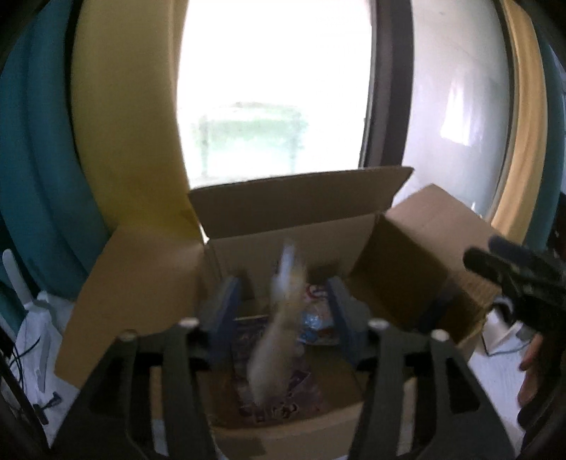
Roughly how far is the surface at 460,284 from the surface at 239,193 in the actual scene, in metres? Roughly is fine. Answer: It comes to 0.26 m.
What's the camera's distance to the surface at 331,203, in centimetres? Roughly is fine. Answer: Roughly 26 cm.
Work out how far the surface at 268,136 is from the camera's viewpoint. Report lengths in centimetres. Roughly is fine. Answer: The camera is 34 cm from the surface at 268,136.
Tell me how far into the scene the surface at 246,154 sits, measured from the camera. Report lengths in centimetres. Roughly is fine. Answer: About 34 cm from the camera.
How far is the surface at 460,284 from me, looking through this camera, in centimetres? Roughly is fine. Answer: Approximately 18 cm.
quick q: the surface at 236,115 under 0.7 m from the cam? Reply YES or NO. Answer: YES
